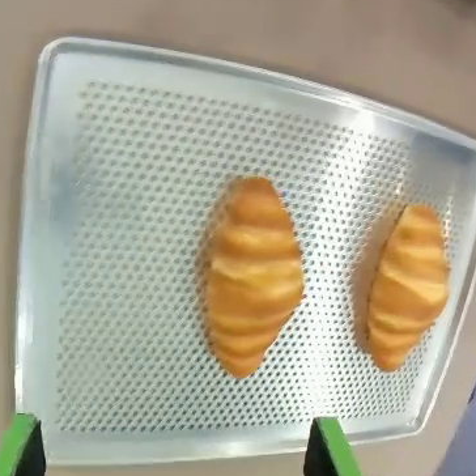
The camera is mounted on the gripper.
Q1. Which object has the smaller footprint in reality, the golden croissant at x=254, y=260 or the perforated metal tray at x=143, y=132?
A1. The golden croissant

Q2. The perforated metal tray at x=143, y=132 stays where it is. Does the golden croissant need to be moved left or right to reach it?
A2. Left

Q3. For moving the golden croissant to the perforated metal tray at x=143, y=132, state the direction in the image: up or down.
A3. Up

